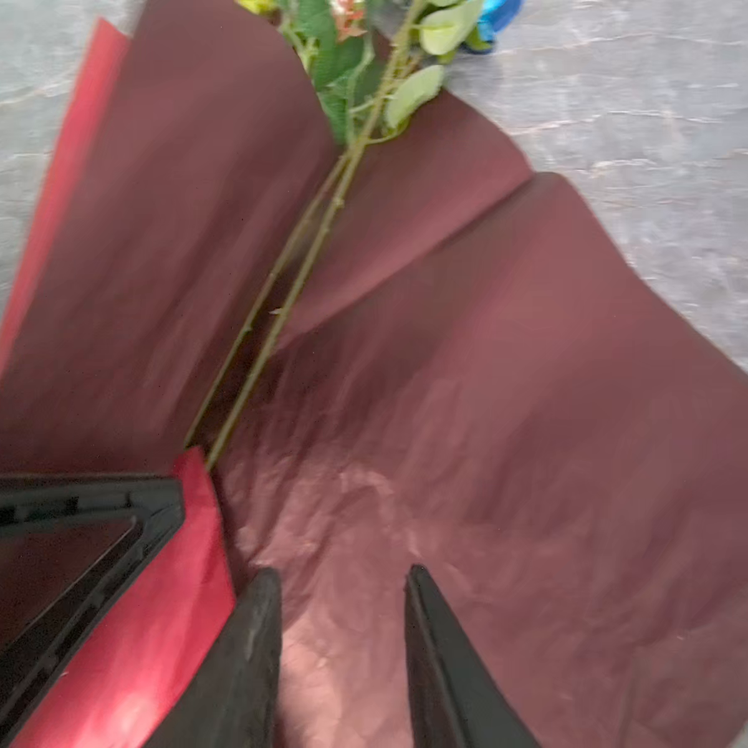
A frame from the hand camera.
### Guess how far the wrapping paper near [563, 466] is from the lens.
9 in

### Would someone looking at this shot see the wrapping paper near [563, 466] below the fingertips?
No

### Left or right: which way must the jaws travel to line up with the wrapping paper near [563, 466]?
Right

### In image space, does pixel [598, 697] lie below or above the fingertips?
Below

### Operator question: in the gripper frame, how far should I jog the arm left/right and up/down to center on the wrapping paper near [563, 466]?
Right by 5 in / down by 2 in

